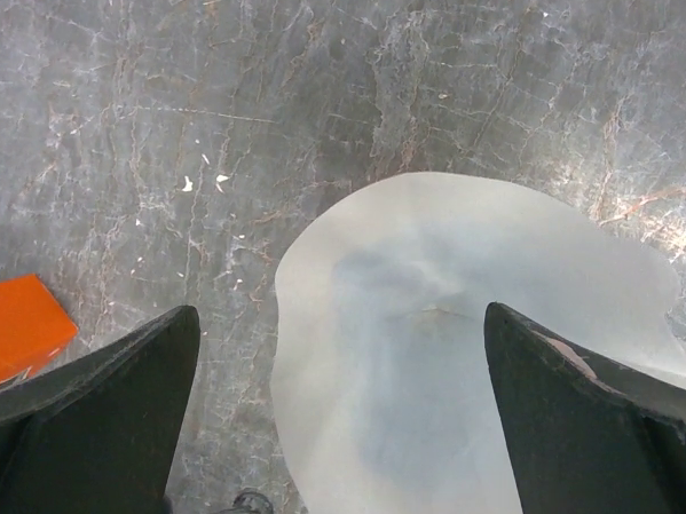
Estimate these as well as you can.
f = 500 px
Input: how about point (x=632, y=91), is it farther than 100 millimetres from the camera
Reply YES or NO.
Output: YES
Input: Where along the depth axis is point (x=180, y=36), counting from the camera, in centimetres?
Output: 33.4 centimetres
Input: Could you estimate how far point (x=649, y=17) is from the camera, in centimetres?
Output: 30.3 centimetres
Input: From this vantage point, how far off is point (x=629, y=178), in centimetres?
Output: 31.6 centimetres
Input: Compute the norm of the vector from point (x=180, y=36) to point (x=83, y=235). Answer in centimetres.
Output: 15.8 centimetres
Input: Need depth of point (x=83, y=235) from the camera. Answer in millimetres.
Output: 360 millimetres
